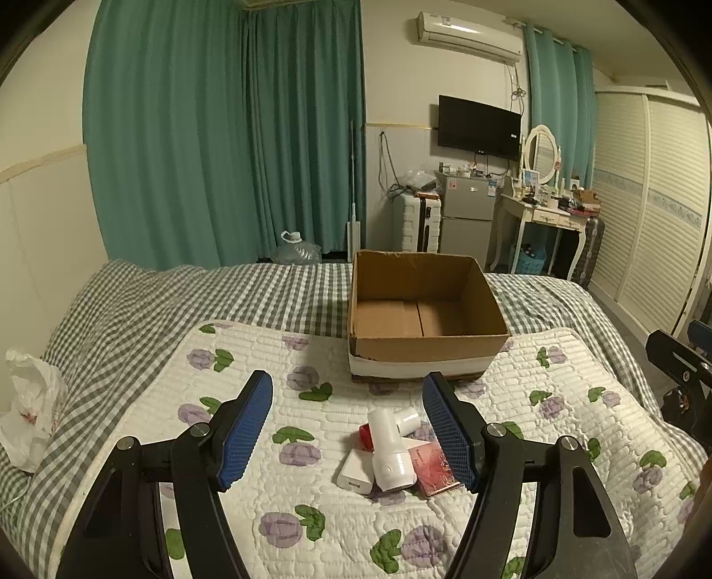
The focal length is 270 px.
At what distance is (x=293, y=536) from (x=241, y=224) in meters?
1.97

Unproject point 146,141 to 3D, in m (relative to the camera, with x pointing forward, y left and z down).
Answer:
(0.789, 0.882, -0.656)

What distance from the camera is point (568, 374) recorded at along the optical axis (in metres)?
0.36

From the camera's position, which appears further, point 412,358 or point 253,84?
point 253,84

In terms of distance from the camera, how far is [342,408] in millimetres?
356

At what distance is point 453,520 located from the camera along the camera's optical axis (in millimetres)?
194

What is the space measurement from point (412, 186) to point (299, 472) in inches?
70.98

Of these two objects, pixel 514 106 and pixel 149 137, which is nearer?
pixel 149 137

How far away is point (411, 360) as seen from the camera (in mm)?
342

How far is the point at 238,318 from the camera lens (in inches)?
18.14

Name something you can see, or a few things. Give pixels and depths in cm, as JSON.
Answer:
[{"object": "white charger block", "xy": [356, 471], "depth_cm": 25.5}, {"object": "quilt", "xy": [311, 526], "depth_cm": 19.2}, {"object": "bed", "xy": [177, 304], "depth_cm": 49.1}, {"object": "pink patterned case", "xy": [430, 465], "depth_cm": 26.3}, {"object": "cardboard box", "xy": [424, 308], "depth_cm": 51.0}]

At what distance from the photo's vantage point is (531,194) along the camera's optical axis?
1641 mm

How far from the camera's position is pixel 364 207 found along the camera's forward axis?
2.18 m

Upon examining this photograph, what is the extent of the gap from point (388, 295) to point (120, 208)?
3.402 ft

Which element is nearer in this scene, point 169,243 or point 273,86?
point 169,243

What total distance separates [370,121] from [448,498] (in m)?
2.23

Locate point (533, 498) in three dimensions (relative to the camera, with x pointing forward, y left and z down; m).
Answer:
(0.203, -0.218, 0.244)

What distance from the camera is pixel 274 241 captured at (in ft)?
7.52
